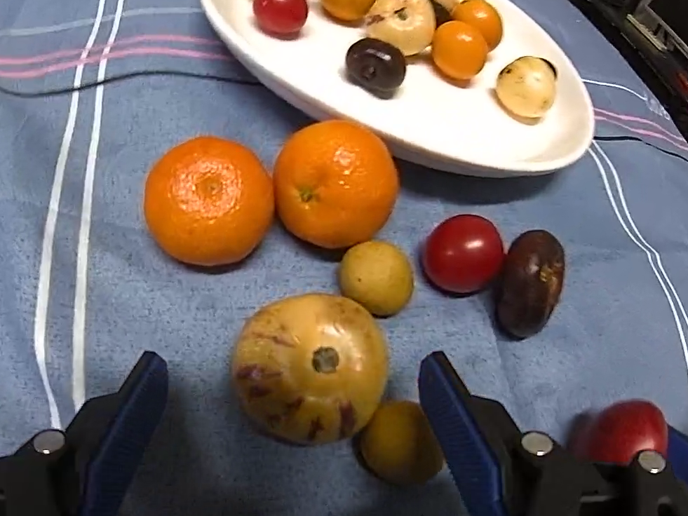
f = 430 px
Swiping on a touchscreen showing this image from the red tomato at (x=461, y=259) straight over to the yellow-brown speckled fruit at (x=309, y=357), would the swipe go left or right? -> left
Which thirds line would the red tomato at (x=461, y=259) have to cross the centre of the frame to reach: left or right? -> left
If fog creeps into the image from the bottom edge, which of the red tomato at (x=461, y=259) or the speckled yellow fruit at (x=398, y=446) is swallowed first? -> the speckled yellow fruit
